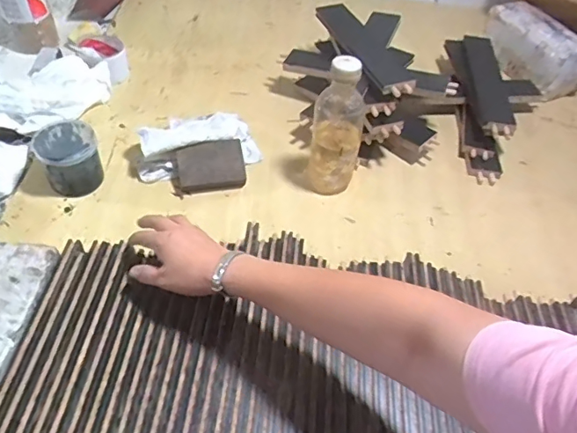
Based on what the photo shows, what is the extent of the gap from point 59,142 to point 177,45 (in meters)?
0.400

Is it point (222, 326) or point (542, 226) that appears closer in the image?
point (222, 326)

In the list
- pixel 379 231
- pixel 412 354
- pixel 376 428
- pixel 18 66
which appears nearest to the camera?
pixel 412 354

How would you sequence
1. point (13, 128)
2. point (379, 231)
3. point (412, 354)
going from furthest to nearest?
point (13, 128) → point (379, 231) → point (412, 354)

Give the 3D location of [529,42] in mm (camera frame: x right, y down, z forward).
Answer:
(488, -350, 1020)

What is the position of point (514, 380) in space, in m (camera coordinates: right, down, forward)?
(0.134, 0.097, 0.290)

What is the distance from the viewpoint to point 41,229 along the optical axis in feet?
2.330

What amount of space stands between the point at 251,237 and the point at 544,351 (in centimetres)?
41.8

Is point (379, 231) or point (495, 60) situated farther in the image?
point (495, 60)

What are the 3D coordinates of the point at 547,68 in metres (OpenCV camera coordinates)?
(0.510, -0.291, 0.992)

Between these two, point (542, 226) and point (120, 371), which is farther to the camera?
point (542, 226)

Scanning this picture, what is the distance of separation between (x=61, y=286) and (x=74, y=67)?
44.9cm

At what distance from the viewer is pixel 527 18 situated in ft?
3.399

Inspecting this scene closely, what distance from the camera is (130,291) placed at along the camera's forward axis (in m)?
0.586

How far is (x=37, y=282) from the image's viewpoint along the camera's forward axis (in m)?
0.573

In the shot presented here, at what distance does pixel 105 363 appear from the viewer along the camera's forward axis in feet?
1.727

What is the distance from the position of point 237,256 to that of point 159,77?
22.74 inches

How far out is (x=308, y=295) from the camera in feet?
1.475

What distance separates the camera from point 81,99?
86.8 centimetres

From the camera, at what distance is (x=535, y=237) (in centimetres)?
78.8

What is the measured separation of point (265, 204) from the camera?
0.787 metres

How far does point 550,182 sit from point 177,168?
0.637 meters

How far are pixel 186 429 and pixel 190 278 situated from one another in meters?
0.148
